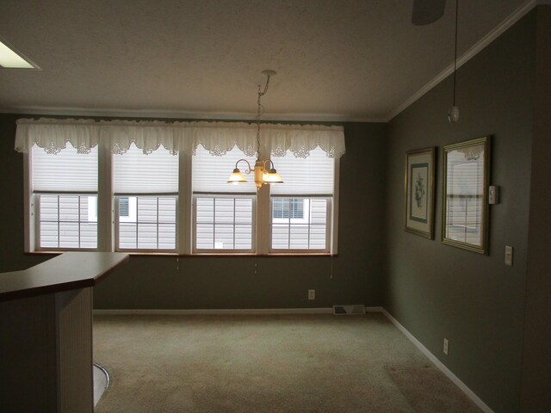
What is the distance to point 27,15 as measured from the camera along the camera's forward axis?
2045 millimetres

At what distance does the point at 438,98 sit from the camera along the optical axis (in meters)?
3.10

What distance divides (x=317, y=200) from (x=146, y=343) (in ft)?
8.09

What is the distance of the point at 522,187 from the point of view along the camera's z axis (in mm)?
2098

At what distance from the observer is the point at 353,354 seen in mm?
3320

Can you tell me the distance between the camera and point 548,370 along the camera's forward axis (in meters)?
2.09

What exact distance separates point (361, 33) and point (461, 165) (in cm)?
129

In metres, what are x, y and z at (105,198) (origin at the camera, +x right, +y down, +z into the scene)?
(-2.01, -0.10, 4.23)

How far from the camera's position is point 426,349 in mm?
3293

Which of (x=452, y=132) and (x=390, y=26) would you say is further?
(x=452, y=132)

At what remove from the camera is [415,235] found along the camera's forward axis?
356 cm

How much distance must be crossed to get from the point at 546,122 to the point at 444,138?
3.28 ft

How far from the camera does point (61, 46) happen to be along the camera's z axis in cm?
247

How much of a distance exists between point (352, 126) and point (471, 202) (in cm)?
210

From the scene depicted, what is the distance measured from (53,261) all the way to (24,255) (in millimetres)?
2540

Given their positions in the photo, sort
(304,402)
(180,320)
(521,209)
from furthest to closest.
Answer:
(180,320), (304,402), (521,209)

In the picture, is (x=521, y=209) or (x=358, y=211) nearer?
(x=521, y=209)

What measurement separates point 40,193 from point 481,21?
463cm

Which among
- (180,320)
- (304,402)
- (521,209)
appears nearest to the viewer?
(521,209)

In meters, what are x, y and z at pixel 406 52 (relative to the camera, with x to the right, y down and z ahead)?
(0.92, -1.08, 2.52)

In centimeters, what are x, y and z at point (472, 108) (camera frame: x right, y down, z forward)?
(143, -71, 261)

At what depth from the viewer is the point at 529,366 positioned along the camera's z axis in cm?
209

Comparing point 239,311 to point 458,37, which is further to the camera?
point 239,311
